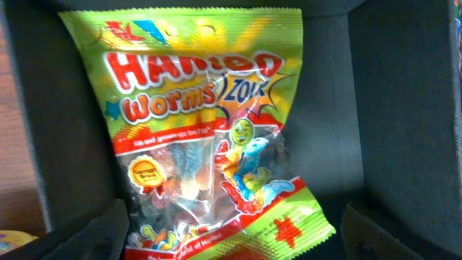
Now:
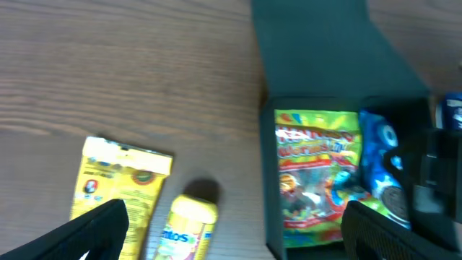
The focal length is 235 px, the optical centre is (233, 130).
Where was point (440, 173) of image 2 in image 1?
moved
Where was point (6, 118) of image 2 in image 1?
out of view
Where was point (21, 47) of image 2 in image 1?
out of view
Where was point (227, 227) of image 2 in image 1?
out of view
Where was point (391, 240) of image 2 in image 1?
on the gripper
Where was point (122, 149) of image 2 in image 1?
out of view
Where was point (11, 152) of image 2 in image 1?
out of view
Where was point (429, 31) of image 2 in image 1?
out of view
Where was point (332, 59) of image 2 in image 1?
out of view
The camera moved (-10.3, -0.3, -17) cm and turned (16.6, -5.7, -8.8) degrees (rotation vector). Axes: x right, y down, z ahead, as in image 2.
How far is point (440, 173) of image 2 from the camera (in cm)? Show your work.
Same point in image 1: it moved, so can't triangulate
Depth ~ 16.7 cm
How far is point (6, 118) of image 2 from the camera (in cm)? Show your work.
Same point in image 1: out of view, so can't triangulate
Depth ~ 32.6 cm
